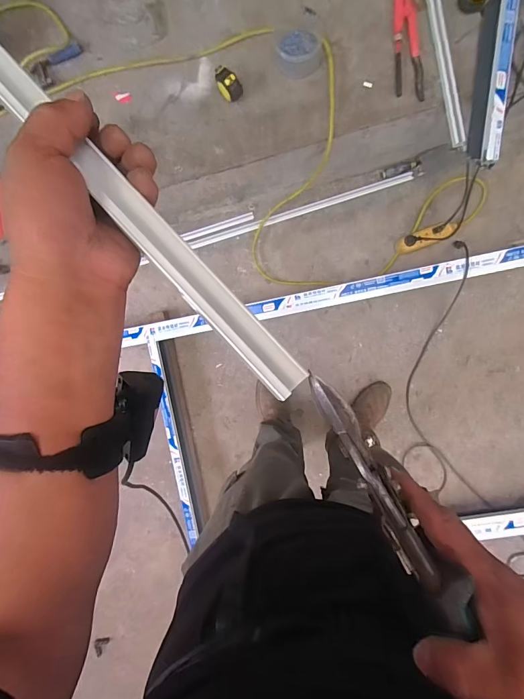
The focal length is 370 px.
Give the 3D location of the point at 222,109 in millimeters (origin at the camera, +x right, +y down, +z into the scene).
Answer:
(-97, -584, 908)

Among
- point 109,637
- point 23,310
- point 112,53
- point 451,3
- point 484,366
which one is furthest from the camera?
point 109,637

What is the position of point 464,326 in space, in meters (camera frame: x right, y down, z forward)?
(0.616, -0.071, 1.139)

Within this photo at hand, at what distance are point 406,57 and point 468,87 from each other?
155 mm

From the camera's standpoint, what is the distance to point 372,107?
862 millimetres

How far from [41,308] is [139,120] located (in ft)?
2.957

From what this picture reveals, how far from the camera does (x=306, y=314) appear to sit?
1204mm

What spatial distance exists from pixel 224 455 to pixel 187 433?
0.145 m

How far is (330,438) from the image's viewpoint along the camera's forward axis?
3.637 feet

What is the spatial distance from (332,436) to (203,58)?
103.6cm

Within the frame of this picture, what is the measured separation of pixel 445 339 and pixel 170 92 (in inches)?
40.14

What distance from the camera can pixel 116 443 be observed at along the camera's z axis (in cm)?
25.5

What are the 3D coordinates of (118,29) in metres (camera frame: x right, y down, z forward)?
(-0.346, -0.768, 0.898)

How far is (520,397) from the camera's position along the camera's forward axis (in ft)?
3.688

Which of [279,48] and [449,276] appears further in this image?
[449,276]

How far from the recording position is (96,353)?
0.761 ft

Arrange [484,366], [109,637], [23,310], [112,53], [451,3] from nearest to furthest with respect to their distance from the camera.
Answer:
1. [23,310]
2. [451,3]
3. [112,53]
4. [484,366]
5. [109,637]

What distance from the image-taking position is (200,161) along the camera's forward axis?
917 millimetres

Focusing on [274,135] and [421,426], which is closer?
[274,135]

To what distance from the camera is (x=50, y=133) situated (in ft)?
0.667

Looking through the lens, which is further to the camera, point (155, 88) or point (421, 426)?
point (421, 426)

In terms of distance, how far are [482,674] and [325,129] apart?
977 millimetres

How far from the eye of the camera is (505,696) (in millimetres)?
186
